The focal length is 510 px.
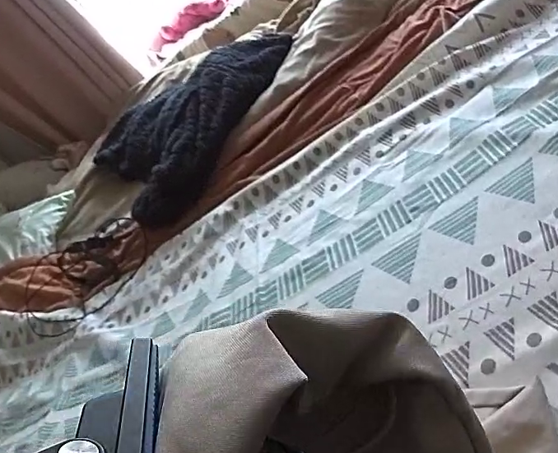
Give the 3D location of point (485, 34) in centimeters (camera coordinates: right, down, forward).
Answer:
(36.7, -31.6, 77.2)

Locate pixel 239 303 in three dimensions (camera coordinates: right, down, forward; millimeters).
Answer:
(-56, 111, 721)

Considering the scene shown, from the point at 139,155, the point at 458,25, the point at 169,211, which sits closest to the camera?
the point at 458,25

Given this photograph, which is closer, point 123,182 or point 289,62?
point 289,62

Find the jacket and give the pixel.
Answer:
(332,376)

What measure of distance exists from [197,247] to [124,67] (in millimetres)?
1020

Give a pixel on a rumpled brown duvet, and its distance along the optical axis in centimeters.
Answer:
(365, 47), 101.5 centimeters

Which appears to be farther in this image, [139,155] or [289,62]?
[139,155]

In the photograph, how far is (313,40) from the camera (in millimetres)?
1095

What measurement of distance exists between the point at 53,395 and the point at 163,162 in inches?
21.29

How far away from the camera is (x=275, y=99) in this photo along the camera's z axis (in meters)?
1.07

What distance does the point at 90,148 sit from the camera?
5.296 ft

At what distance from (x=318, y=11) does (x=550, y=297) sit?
0.94 meters

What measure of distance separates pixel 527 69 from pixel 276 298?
0.49 meters

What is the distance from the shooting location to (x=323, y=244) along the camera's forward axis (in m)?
0.70

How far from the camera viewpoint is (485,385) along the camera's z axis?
1.251 feet

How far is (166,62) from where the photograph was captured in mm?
1723

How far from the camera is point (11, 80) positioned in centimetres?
165.1

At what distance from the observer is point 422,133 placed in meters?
0.73
